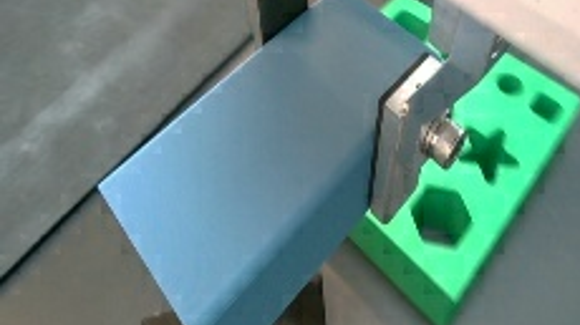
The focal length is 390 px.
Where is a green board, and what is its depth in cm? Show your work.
Location: (515, 119)
Edge pixels: (396, 283), (558, 86)
Apparent size = √((558 − 396)² + (283 − 86)²) = 255 px
Actual size ≈ 23.2 cm
Depth = focal length × actual size ÷ apparent size = 390 × 23.2 ÷ 255 = 35.5 cm
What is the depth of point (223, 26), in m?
0.530
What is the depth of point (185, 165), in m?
0.110
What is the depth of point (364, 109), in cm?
11.7
